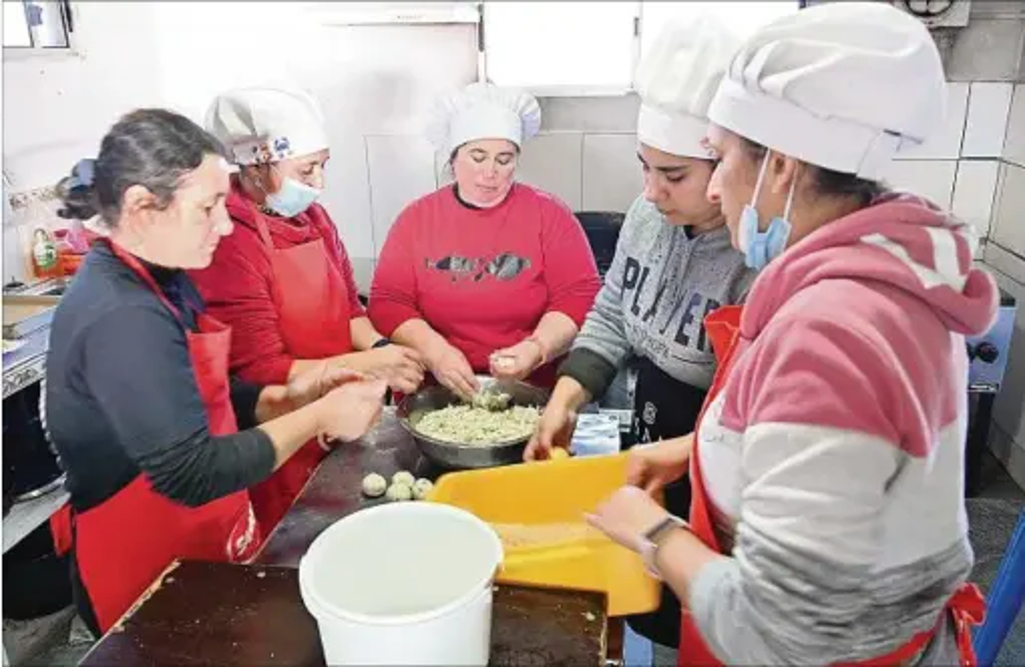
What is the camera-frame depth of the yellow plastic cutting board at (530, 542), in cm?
132.4
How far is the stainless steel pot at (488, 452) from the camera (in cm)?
143.7
